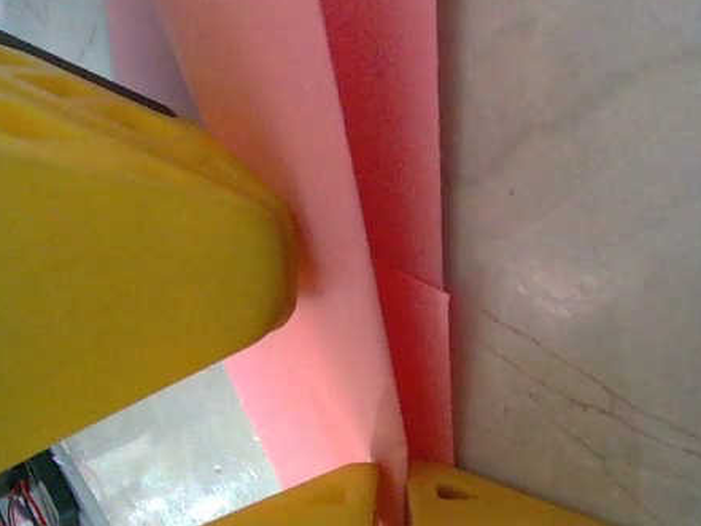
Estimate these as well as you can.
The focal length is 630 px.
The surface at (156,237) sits 63 mm from the camera.
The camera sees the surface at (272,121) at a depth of 90 mm.
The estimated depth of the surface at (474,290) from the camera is 76 mm.
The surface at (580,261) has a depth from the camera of 63 mm.
